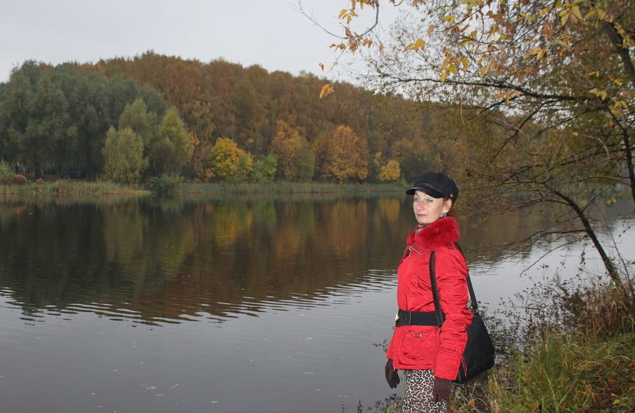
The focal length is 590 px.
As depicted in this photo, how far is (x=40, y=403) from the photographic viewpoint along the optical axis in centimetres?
698

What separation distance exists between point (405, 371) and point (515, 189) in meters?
5.18

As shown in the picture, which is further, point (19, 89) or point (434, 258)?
point (19, 89)

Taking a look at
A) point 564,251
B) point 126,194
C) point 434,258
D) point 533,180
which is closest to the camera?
point 434,258

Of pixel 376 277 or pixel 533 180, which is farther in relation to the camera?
pixel 376 277

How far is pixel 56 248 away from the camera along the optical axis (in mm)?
20156

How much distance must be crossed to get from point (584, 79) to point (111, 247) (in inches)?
687

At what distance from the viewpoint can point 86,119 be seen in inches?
2532

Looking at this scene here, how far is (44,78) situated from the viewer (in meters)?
62.4

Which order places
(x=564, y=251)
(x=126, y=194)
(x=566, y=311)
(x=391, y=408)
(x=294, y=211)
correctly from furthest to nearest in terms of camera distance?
1. (x=126, y=194)
2. (x=294, y=211)
3. (x=564, y=251)
4. (x=566, y=311)
5. (x=391, y=408)

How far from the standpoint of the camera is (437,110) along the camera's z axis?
29.7 feet

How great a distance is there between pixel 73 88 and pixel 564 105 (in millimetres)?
66604

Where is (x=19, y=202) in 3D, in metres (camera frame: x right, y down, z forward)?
(-22.45, -0.31, 44.34)

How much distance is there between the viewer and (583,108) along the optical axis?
287 inches

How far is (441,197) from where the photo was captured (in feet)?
11.6

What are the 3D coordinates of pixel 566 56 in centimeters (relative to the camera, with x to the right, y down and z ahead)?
(282, -170, 666)

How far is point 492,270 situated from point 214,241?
37.1ft

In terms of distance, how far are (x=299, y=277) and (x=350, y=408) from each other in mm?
8795

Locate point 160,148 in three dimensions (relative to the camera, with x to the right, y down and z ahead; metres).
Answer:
(-17.07, -6.31, 63.97)

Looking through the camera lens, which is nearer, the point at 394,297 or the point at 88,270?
the point at 394,297

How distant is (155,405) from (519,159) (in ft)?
19.1

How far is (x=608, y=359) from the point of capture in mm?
5645

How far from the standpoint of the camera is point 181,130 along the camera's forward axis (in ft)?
214
